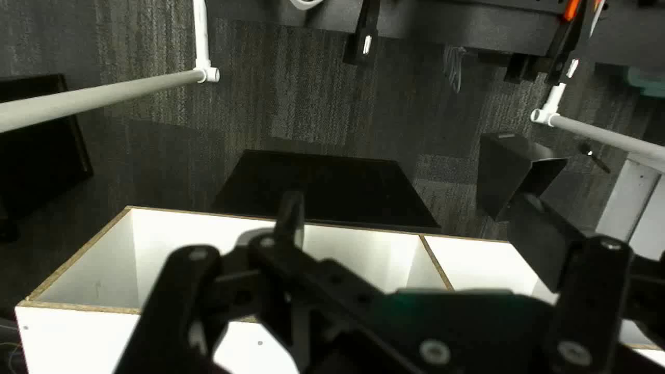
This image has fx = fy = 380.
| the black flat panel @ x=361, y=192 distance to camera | 96.9 centimetres |
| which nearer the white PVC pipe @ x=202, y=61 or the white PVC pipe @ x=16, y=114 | the white PVC pipe @ x=16, y=114 |
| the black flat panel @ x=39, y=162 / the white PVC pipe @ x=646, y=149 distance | 154.0 centimetres |
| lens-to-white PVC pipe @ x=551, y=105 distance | 117.5 centimetres |
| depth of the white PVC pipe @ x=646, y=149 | 86.9 centimetres |
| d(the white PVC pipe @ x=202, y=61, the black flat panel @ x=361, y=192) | 59.3 centimetres |
